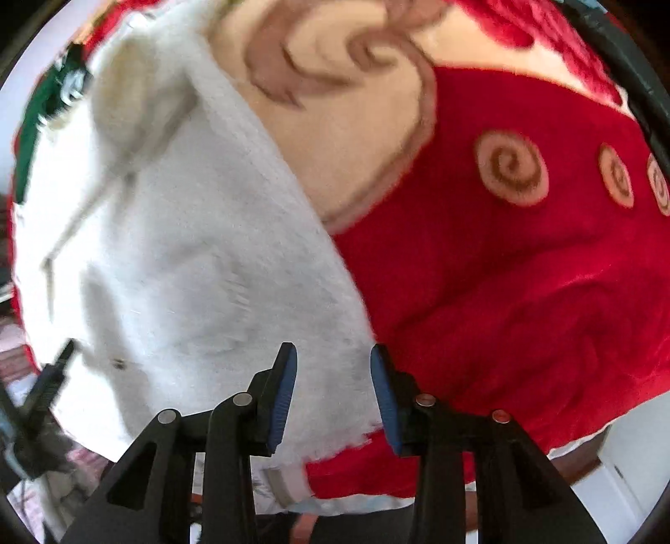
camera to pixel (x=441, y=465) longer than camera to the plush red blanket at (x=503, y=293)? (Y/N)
N

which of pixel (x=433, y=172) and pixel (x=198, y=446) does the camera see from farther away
Looking at pixel (x=433, y=172) and pixel (x=198, y=446), the one further back is pixel (x=433, y=172).

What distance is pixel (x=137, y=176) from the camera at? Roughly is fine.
Pixel (x=137, y=176) sits 16 cm from the camera.

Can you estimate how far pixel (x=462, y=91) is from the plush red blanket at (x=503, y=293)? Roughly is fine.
The actual distance between the plush red blanket at (x=503, y=293) and pixel (x=462, y=91) is close to 15 cm.

